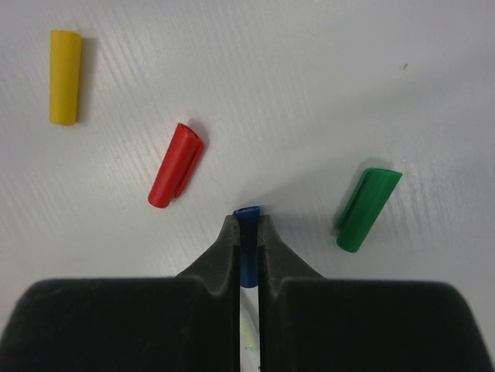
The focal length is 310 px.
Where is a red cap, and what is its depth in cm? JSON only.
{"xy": [186, 147], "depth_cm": 13.6}
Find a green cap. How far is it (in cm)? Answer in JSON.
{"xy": [375, 186], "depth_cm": 13.0}
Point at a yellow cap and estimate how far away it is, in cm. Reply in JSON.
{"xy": [66, 43], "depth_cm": 13.1}
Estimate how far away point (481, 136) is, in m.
0.127
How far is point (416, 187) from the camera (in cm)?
13.6
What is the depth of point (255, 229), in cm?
13.9
